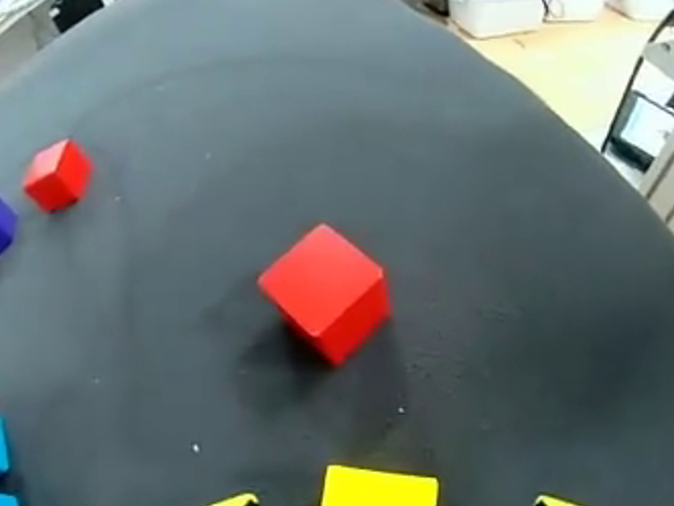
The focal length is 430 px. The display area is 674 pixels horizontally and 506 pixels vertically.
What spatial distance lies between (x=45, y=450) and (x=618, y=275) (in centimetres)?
26.6

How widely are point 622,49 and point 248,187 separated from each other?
2.052 metres

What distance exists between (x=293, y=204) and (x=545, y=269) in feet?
0.365

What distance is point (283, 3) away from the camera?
0.331 meters

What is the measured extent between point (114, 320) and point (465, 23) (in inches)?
71.64

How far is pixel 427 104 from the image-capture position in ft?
0.715

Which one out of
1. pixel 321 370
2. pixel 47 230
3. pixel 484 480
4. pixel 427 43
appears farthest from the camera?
pixel 427 43

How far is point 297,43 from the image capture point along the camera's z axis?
0.279 m

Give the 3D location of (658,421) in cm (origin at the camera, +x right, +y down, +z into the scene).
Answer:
(11.6, 5.5, 11.3)

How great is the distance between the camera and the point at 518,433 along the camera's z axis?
12.3cm

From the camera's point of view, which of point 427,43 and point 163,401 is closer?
point 163,401

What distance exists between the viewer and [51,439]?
15.4 centimetres

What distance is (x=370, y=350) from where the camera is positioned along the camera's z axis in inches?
5.86

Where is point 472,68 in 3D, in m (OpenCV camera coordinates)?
(0.076, -0.116, 0.234)

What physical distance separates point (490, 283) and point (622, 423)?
0.239ft

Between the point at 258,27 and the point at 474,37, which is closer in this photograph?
the point at 258,27

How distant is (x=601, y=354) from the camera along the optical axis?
13.1cm

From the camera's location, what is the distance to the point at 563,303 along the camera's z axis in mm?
145

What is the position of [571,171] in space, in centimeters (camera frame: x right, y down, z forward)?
(10.8, -4.3, 17.9)

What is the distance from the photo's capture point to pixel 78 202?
234 millimetres

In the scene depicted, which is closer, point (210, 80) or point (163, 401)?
point (163, 401)

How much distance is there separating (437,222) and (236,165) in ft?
0.352

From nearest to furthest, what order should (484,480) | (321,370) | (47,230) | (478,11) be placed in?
1. (484,480)
2. (321,370)
3. (47,230)
4. (478,11)
